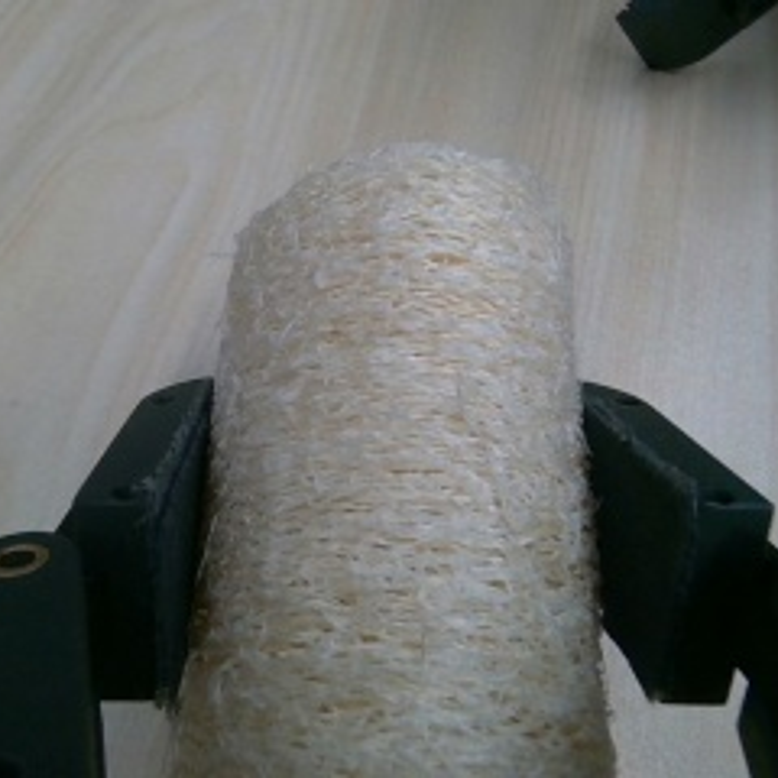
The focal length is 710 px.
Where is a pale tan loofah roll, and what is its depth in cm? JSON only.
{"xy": [397, 656], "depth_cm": 5.4}
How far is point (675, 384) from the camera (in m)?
0.13
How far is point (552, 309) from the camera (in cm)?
7.5
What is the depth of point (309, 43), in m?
0.17
